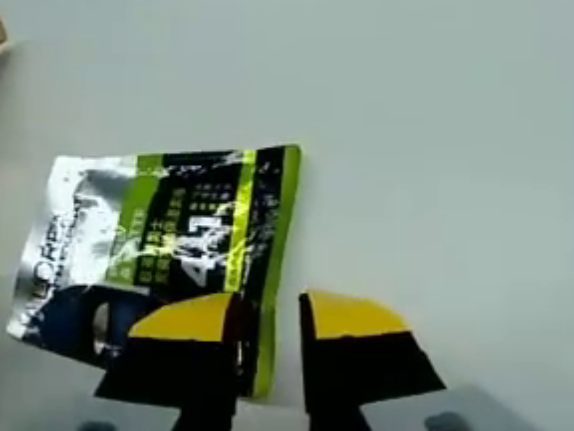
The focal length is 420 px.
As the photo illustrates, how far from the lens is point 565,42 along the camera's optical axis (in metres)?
0.185

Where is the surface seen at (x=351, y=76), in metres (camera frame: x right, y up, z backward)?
(0.036, 0.074, -0.217)

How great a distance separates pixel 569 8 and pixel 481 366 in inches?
8.17

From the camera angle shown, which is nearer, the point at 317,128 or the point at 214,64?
the point at 317,128

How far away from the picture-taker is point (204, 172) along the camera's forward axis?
213mm

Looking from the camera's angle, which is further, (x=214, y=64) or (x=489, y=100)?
(x=214, y=64)

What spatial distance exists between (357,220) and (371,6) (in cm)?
14.0

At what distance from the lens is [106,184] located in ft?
0.754

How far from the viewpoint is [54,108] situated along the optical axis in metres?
0.279

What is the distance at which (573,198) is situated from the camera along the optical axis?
0.158 meters

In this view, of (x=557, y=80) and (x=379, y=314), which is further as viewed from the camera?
(x=557, y=80)

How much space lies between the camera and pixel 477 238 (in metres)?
0.167

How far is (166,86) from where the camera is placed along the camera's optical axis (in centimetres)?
25.2

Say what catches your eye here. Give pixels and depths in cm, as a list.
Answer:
- green-and-silver pouch (156, 244): 20.2 cm

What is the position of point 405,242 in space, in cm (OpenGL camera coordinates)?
(5.0, -1.3, -17.5)

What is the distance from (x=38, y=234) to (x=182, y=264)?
0.106m

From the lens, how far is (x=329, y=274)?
179mm

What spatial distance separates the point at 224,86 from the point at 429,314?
169 millimetres
